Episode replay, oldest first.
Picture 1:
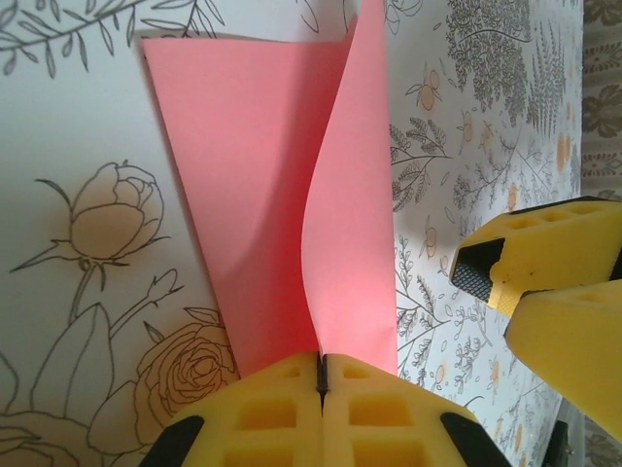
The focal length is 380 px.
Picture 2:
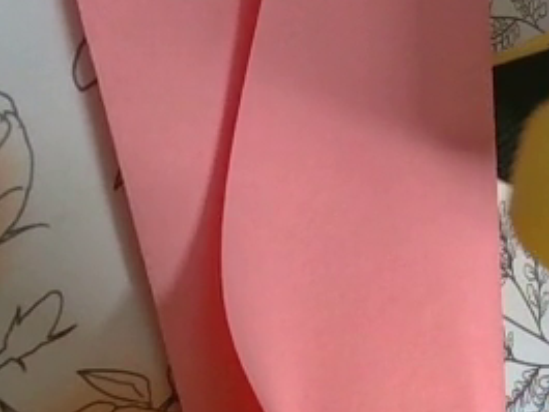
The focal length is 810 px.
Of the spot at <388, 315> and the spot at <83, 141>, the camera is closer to the spot at <83, 141>.
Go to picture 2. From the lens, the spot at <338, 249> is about 10 centimeters away.
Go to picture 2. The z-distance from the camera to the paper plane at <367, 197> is 10 centimeters.
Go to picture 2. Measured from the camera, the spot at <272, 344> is 10 centimeters away.
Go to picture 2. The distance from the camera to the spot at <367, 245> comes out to 11 centimeters.
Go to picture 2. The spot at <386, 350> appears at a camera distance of 11 centimeters.
